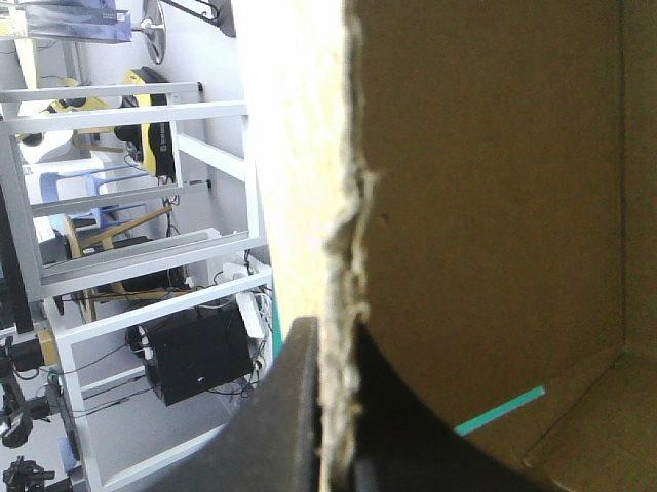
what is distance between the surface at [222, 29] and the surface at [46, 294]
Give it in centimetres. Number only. 159.7
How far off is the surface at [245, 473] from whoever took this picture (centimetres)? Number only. 6.2
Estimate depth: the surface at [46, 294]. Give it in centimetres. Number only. 202.2
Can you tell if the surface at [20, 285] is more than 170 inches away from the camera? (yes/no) no
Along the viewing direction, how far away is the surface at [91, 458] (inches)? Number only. 92.8
